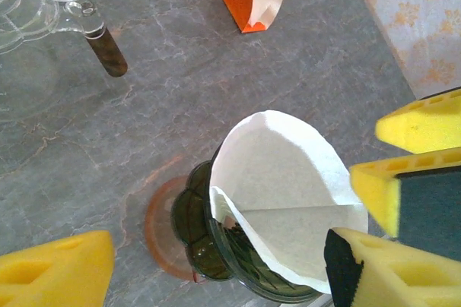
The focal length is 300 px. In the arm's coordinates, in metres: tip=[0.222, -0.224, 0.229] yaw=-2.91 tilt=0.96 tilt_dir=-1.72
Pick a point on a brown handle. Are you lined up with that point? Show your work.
Brown handle: at (104, 45)
Spot straight below the gripper: (110, 257)
Error right in the picture ≈ -0.038 m
Error up in the picture ≈ 0.169 m
Picture right, in the arm's axes = (cos(yaw), sin(yaw)) = (cos(-2.91), sin(-2.91)) = (-0.973, -0.230)
Picture up, in the arm's axes = (-sin(yaw), cos(yaw)) = (0.230, -0.973)
Move = error right × picture right + error up × picture up = -0.038 × (-0.973, -0.230) + 0.169 × (0.230, -0.973) = (0.076, -0.156) m
New position = tip + move = (0.222, -0.224) + (0.076, -0.156) = (0.298, -0.380) m
Distance to move = √(0.076² + (-0.156)²) = 0.174 m
Lined up (within 0.02 m)? 0.174 ≥ 0.02, so no
